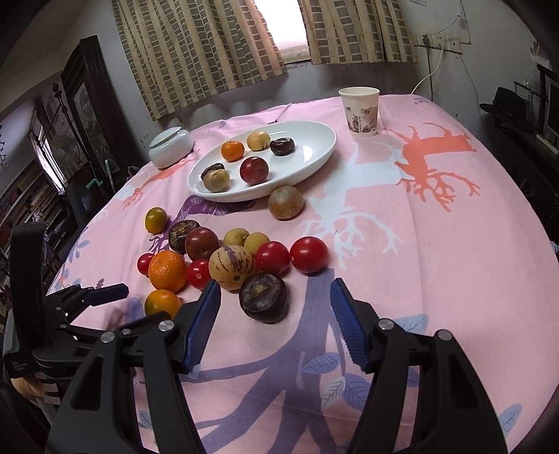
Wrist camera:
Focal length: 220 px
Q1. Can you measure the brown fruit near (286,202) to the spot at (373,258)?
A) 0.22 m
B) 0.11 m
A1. B

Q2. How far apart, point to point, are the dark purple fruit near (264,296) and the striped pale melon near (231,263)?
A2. 0.04 m

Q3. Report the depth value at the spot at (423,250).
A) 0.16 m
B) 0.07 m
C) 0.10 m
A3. A

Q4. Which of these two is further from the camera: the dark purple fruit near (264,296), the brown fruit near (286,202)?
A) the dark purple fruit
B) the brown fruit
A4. B

